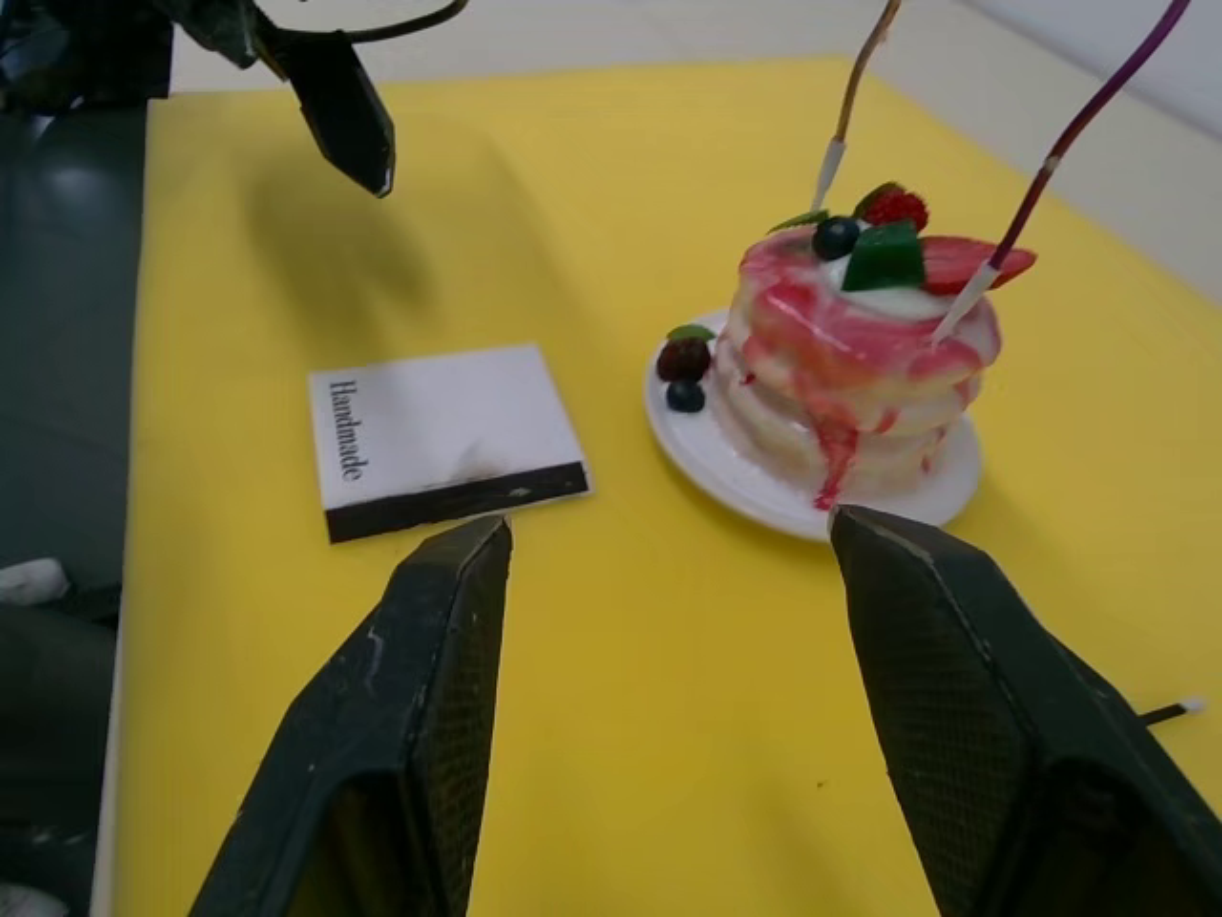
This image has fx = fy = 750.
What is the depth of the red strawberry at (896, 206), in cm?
22.5
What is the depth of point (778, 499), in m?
0.237
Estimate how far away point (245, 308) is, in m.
0.297
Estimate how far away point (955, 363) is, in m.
0.210
